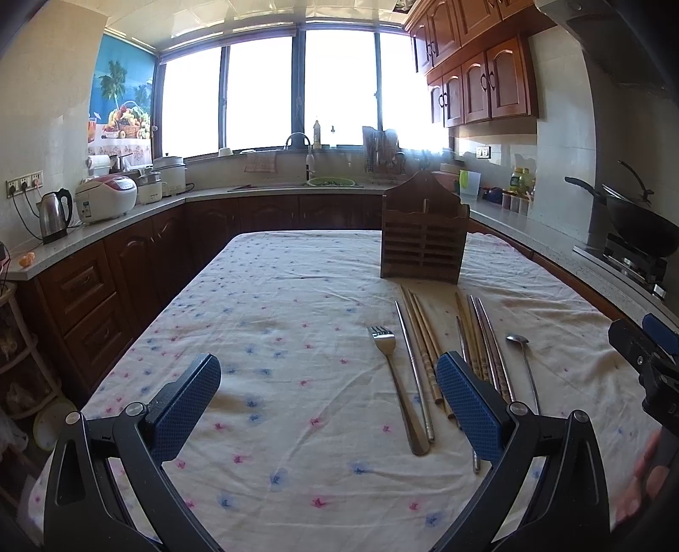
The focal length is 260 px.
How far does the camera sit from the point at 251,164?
1.803 m

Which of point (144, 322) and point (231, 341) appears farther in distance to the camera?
point (144, 322)

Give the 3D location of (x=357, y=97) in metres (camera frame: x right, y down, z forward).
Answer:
(0.248, -1.477, 1.763)

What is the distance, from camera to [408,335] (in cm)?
28.8

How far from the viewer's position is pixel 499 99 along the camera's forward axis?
0.835 metres

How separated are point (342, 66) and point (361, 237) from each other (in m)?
1.931

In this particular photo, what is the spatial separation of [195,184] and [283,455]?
2.184m

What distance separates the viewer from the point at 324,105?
178.9 cm

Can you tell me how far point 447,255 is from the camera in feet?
1.328

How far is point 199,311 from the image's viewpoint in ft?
1.101

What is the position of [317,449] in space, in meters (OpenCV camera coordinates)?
(-0.007, 0.125, 0.163)

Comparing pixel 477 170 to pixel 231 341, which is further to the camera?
pixel 477 170

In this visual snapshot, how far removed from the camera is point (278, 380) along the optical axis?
8.98 inches

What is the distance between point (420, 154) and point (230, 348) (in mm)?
1857

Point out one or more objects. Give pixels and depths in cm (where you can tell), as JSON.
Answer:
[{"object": "kettle", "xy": [53, 215]}, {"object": "wooden slatted utensil holder", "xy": [425, 236], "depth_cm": 40.0}, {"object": "white flowered cloth", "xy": [272, 314], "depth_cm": 33.2}, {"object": "long-handled metal spoon", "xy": [526, 365], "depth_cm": 22.1}, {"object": "metal fork", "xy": [393, 374], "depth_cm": 23.5}]

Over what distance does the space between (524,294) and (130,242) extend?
135.7 cm

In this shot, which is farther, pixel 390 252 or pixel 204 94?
pixel 204 94

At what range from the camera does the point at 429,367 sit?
9.30 inches
